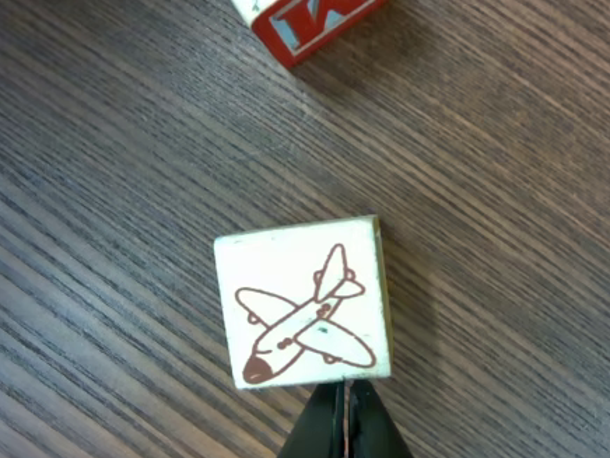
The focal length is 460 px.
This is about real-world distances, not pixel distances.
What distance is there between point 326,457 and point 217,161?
0.08 m

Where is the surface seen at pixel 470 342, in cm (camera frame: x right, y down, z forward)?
(4.0, 2.8, 10.7)

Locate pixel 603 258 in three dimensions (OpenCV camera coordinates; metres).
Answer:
(0.070, 0.007, 0.099)

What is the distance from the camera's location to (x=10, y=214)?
12.9 centimetres

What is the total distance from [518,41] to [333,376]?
84 mm

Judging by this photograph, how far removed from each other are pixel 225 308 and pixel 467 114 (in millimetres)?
69

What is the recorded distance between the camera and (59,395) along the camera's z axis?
0.13 meters

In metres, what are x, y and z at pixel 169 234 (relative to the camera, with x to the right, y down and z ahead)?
(-0.034, 0.002, 0.120)

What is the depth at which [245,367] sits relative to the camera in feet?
0.28

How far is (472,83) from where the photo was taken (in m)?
0.10

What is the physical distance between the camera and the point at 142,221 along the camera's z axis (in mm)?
121

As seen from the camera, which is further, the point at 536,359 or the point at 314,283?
the point at 536,359

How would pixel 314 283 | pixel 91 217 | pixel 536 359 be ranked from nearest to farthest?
pixel 314 283 → pixel 536 359 → pixel 91 217

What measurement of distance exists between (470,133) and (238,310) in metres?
0.07

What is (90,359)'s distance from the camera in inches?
5.03

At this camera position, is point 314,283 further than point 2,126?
No

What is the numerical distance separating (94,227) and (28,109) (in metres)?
0.04

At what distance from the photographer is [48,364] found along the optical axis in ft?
0.43

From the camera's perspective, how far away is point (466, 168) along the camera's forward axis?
0.10 m

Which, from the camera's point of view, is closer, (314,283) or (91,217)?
(314,283)

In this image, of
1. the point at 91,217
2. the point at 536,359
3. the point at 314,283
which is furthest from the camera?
the point at 91,217

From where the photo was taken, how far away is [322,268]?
0.270ft

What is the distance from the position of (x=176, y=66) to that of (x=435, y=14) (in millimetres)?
64
